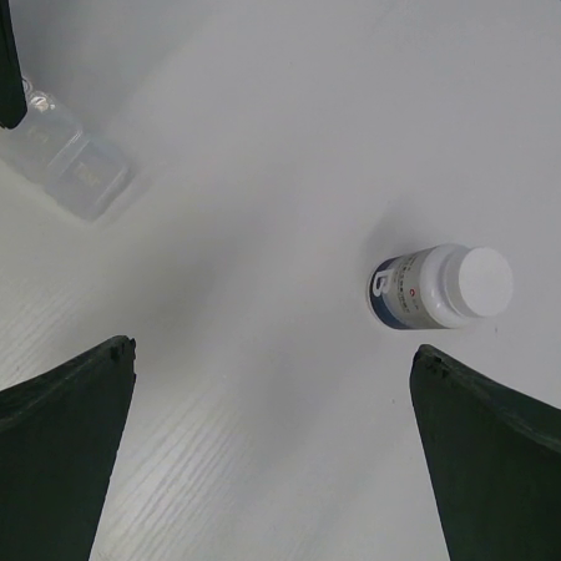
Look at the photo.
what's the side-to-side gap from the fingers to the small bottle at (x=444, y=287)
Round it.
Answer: right 4 in
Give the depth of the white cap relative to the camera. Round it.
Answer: 10 in
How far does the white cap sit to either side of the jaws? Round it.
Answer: right 4 in
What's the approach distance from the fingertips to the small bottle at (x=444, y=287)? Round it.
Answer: 4 in
